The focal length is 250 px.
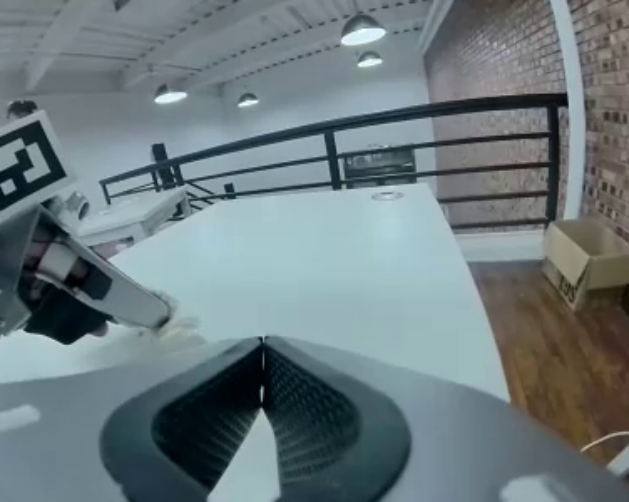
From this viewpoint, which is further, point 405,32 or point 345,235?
point 405,32

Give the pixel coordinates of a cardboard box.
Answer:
[586,258]

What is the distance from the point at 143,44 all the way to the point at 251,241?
176.29 inches

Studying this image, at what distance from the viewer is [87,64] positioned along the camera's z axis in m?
2.339

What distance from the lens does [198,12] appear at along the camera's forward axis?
2261 millimetres

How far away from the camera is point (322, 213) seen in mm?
493

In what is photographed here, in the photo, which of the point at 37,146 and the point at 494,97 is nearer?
the point at 37,146

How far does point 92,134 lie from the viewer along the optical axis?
2945mm

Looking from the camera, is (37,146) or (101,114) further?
(101,114)

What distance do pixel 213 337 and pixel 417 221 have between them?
323 millimetres

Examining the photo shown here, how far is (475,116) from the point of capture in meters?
2.733

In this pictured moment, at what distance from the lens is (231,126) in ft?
19.410

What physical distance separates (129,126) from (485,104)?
5.215 m

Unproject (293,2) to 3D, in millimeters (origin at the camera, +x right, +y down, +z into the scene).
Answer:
(-129, -3031, 2245)

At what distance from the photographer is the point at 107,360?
19.1 centimetres

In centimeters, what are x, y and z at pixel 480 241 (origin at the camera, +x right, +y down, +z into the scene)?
(109.2, -3.4, 156.7)

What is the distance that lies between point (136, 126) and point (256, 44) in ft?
9.526

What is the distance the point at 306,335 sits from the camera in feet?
0.693
